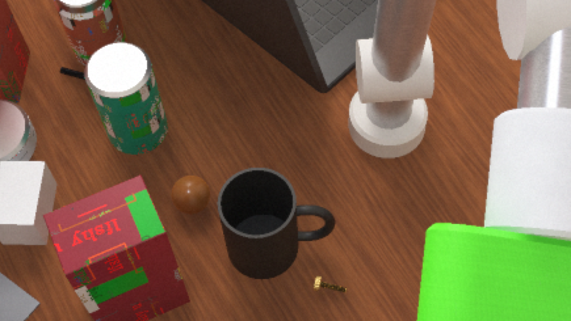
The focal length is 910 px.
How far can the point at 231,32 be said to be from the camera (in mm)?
1070

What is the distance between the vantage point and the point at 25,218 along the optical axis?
0.905 metres

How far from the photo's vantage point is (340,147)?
990 millimetres

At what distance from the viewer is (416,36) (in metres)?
0.794

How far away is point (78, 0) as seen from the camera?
3.128 ft

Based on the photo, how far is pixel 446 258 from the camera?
45.9 cm

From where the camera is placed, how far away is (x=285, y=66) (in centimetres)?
104.1

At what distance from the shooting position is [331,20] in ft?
3.472

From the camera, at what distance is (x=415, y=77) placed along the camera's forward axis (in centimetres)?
87.5
